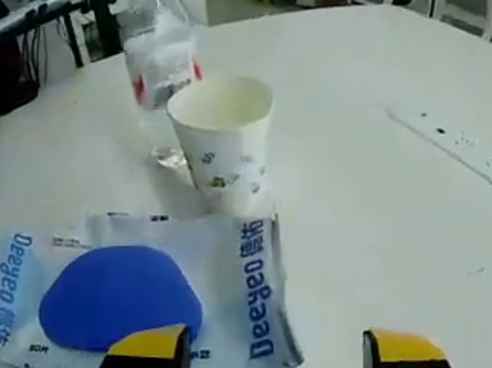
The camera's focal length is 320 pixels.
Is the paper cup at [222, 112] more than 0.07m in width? No
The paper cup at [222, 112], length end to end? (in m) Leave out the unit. 0.098
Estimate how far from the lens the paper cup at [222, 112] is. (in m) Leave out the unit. 0.227
